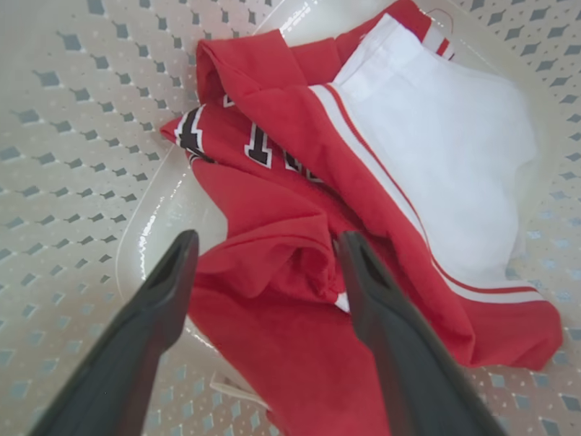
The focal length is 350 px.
the point at (x=354, y=150) camera range - 15 cm
Euclidean distance the point at (x=226, y=277) to the point at (x=21, y=166) - 7 cm
relative depth the point at (x=450, y=255) wrt the point at (x=244, y=175) - 3 cm
depth of the point at (x=414, y=6) - 18 cm
true distance the point at (x=278, y=203) to the point at (x=244, y=175) - 2 cm
camera-nearest of the point at (x=21, y=166) and the point at (x=278, y=203) - the point at (x=21, y=166)
